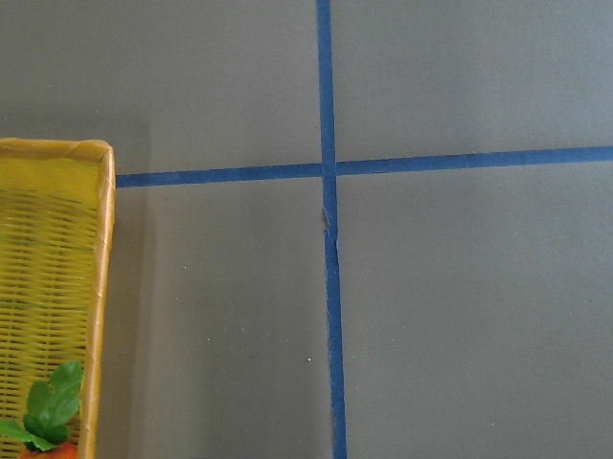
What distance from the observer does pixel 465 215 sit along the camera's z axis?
319 mm

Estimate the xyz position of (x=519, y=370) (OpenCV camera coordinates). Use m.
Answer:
(0.150, 0.101, 0.313)

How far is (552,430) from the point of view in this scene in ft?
1.017

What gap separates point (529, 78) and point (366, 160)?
128 mm

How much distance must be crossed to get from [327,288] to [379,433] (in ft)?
0.367

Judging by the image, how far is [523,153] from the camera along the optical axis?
0.315m

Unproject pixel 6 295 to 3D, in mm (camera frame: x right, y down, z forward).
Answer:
(-233, 53, 342)

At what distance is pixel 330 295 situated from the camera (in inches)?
12.89

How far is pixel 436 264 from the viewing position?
12.60 inches

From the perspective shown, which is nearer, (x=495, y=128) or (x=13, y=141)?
(x=13, y=141)

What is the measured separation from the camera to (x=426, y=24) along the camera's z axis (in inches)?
12.73

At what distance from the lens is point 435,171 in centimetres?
32.1

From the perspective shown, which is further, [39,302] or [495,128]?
[39,302]

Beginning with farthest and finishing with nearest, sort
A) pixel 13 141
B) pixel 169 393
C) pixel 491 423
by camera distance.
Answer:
1. pixel 169 393
2. pixel 491 423
3. pixel 13 141

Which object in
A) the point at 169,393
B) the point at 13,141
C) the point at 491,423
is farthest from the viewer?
the point at 169,393

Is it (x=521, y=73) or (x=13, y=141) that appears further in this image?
(x=521, y=73)

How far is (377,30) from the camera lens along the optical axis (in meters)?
0.327

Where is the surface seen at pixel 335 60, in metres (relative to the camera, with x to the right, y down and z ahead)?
(0.021, -0.125, 0.330)

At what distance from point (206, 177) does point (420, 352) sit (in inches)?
8.06

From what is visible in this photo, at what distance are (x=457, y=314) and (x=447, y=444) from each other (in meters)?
0.094

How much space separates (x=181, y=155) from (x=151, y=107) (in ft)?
0.147

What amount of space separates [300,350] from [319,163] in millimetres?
140

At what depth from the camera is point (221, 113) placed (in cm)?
33.8
